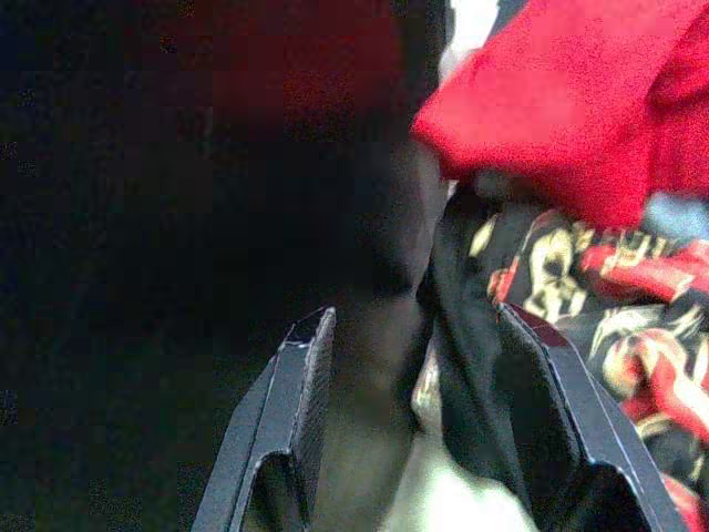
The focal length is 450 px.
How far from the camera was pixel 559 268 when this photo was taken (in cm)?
21.5

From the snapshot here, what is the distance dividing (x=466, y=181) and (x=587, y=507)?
216mm

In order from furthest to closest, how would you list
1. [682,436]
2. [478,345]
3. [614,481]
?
1. [478,345]
2. [682,436]
3. [614,481]

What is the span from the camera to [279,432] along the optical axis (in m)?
0.07

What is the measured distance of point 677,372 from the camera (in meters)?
0.15

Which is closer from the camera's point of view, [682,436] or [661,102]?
[682,436]

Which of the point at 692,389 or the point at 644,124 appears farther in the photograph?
the point at 644,124

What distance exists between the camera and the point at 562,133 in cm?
19.0

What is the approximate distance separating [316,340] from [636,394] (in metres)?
0.13

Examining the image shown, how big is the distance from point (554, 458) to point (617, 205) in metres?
0.17

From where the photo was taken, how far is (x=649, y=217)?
208 millimetres

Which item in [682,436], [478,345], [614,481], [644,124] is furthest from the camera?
[478,345]

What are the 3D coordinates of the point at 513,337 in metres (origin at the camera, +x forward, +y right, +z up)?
(0.095, 0.033, -0.015)

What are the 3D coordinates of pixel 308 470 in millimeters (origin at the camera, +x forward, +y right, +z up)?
(79, -9, -36)

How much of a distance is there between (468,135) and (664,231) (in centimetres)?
9.9

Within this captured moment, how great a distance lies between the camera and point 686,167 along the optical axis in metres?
0.19

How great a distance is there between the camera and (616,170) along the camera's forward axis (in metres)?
0.19

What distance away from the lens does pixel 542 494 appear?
0.258 ft

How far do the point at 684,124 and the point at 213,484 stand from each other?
221 mm

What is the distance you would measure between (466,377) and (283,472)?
0.22 meters

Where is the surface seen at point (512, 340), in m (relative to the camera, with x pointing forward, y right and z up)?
(0.096, 0.033, -0.016)

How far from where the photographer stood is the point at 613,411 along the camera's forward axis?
7.2 cm
